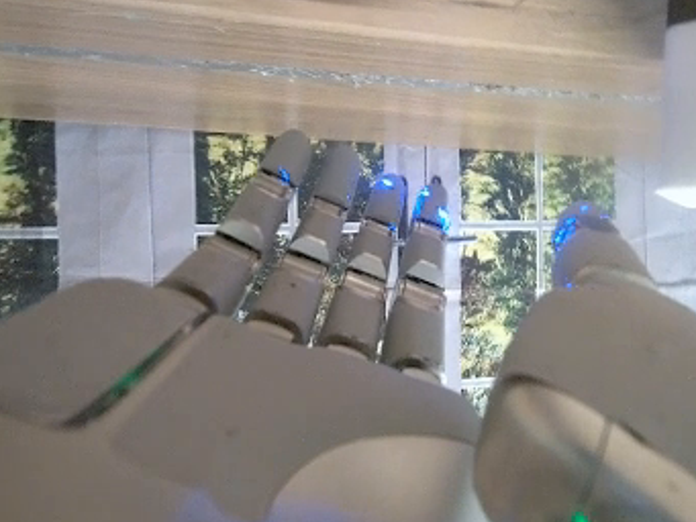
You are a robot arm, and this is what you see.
From the camera's point of view, is the surface at column 76, row 60 more than 70 cm away?
=> Nope
Given the surface at column 9, row 137 and the surface at column 264, row 5, return the one farther from the camera.
=> The surface at column 9, row 137
closer one? the surface at column 152, row 168 / the surface at column 41, row 49
=> The surface at column 41, row 49
Tell me the distance from the viewpoint to the surface at column 137, row 133.
=> Approximately 58 cm
